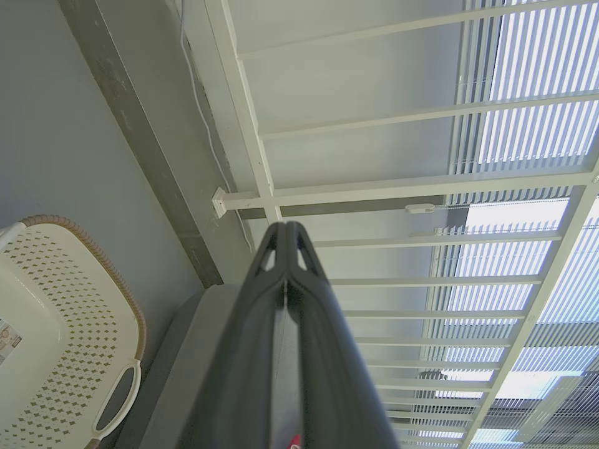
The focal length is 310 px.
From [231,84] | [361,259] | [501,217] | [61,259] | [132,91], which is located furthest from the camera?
[361,259]

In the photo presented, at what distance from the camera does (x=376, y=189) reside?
818 millimetres

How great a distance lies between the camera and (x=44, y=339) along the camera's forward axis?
43.0 centimetres

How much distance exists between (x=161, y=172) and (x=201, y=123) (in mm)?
231

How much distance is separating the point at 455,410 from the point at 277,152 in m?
1.718

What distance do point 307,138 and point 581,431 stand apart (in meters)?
2.454

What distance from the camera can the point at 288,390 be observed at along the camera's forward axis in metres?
0.645

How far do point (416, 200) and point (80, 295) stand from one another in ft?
2.990

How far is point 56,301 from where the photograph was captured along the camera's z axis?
0.437m

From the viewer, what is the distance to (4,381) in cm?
37.0

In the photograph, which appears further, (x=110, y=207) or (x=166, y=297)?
(x=166, y=297)

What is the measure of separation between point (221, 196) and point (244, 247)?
0.272m

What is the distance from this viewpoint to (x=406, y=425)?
1945 mm

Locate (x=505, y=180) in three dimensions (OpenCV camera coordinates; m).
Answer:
(0.502, -0.108, 0.775)

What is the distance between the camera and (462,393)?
161.0 centimetres

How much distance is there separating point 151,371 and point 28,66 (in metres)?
0.603

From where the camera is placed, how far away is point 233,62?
641 millimetres

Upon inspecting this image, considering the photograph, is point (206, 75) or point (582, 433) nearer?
point (206, 75)

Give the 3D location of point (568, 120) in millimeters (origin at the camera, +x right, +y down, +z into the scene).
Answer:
(660, -256, 767)

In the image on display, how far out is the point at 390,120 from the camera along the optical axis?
698 millimetres

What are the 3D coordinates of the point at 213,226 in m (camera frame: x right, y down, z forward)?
(-0.252, 0.004, 0.879)

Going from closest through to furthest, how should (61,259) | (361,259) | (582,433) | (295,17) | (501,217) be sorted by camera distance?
1. (61,259)
2. (295,17)
3. (501,217)
4. (361,259)
5. (582,433)
